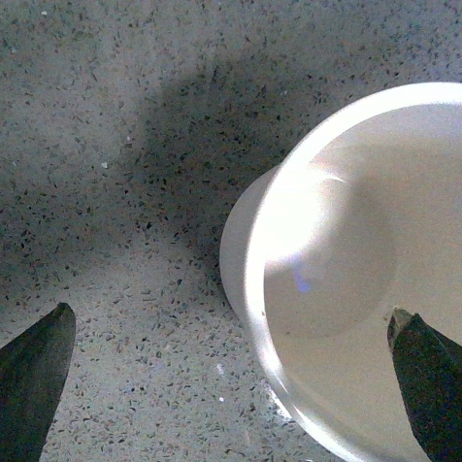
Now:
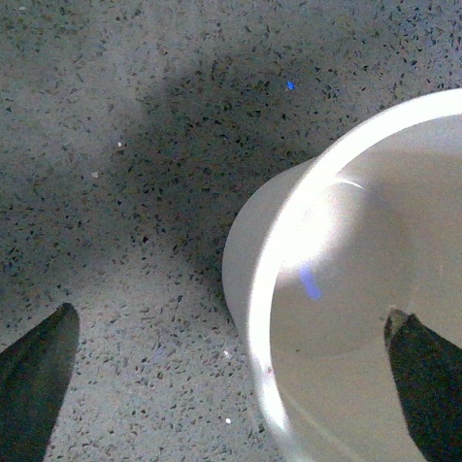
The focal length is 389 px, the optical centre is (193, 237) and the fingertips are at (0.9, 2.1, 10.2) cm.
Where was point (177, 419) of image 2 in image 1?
[173, 397]
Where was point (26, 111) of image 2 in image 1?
[44, 105]
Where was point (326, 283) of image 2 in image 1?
[315, 272]
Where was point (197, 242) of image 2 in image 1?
[197, 229]
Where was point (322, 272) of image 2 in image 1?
[311, 261]
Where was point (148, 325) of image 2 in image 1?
[148, 306]
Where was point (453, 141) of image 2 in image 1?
[416, 133]
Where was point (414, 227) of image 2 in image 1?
[397, 222]
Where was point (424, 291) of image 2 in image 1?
[406, 282]
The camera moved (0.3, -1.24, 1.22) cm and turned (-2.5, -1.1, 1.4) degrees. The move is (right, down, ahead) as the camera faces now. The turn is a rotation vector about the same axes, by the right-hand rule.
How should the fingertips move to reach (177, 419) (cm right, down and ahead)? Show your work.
Match in image 1: (173, 397)
Lens distortion: small
Without the rotation = (173, 397) rotated by (2.5, 1.1, -1.4) degrees = (184, 378)
Shift in y = 378 − 419 = -41 px
Pixels from centre = 378 − 237 = 141 px
Depth = (focal length × move down − pixels from centre × move ahead) ÷ shift = (389 × (-1.24) − 141 × 1.22) ÷ (-41) = (-482.36 − 172.02) ÷ (-41) = -654.38 ÷ (-41) = 16.0 cm
Right of the camera = (x − centre x) × depth ÷ focal length = (177 − 193) × 16.0 ÷ 389 = -0.7 cm
Down from the camera = (y − centre y) × depth ÷ focal length = (419 − 237) × 16.0 ÷ 389 = 7.5 cm
From the fingertips = (right, down, depth) − fingertips = (-0.7, 7.5, 16.0) − (0.9, 2.1, 10.2) = (-1.6, 5.4, 5.8) cm
Is that point where the fingertips would close? no
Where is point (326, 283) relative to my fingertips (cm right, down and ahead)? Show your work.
Match in image 1: (315, 272)
Lens distortion: small
Without the rotation = (315, 272) rotated by (2.5, 1.1, -1.4) degrees = (324, 252)
Shift in y = 252 − 283 = -31 px
Pixels from centre = 252 − 237 = 15 px
Depth = (focal length × move down − pixels from centre × move ahead) ÷ shift = (389 × (-1.24) − 15 × 1.22) ÷ (-31) = (-482.36 − 18.3) ÷ (-31) = -500.66 ÷ (-31) = 16.2 cm
Right of the camera = (x − centre x) × depth ÷ focal length = (326 − 193) × 16.2 ÷ 389 = 5.5 cm
Down from the camera = (y − centre y) × depth ÷ focal length = (283 − 237) × 16.2 ÷ 389 = 1.9 cm
From the fingertips = (right, down, depth) − fingertips = (5.5, 1.9, 16.2) − (0.9, 2.1, 10.2) = (4.6, -0.2, 6.0) cm
Is that point where the fingertips would close? no
